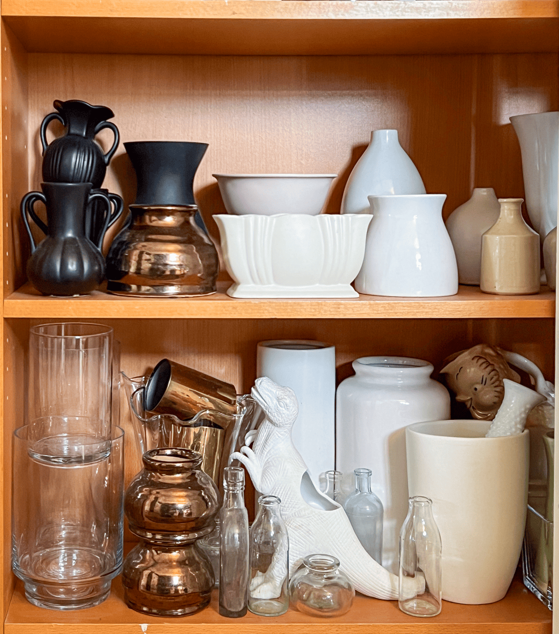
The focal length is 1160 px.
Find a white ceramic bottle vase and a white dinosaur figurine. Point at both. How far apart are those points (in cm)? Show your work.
White ceramic bottle vase: at (383, 430), depth ≈ 140.8 cm
White dinosaur figurine: at (305, 502), depth ≈ 136.1 cm
Difference in the image plane ≈ 12.4 cm
Depth difference = 140.8 − 136.1 = 4.7 cm
Total distance = √(difference in the image plane² + depth difference²) = √(12.4² + 4.7²) = 13.3 cm
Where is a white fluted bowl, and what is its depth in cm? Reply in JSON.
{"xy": [293, 254], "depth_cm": 129.7}
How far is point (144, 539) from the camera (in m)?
1.30
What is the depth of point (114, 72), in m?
1.47
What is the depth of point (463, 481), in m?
1.31
